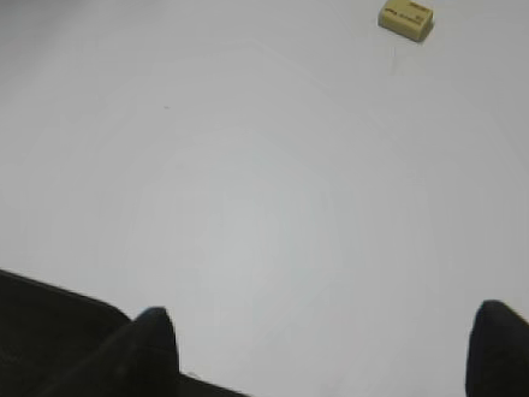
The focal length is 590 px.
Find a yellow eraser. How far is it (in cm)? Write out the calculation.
Location: (403, 15)
Edges: (383, 7), (429, 28)
Span in pixels = √((429 − 383)² + (28 − 7)²) = 51 px
True span ≈ 3.4 cm
Distance = focal length × true span / span in pixels = 590 × 3.4 / 51 = 39.3 cm
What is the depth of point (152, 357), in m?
0.103
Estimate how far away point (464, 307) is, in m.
0.323
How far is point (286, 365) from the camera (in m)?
0.310
